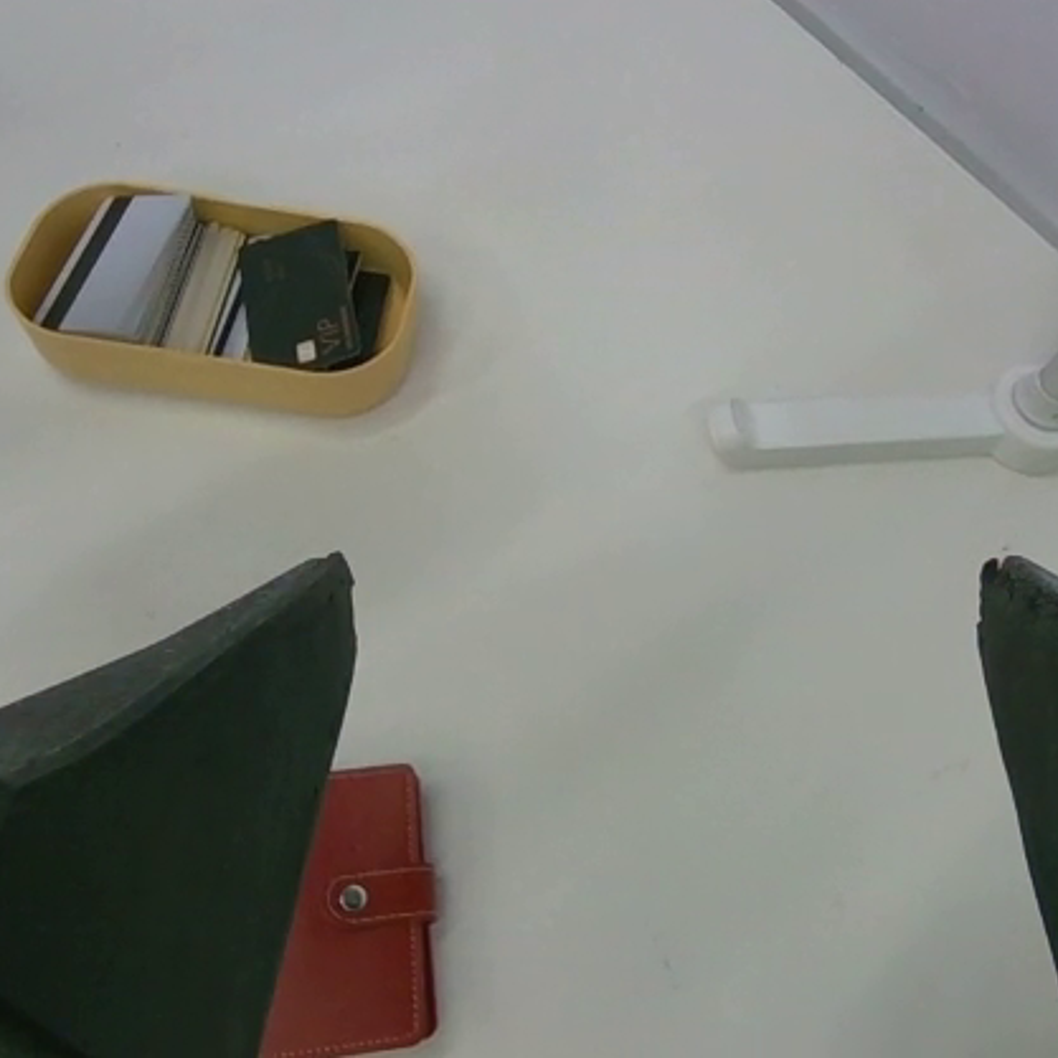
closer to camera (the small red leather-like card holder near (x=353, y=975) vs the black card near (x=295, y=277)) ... the small red leather-like card holder
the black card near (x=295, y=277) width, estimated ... 52 mm
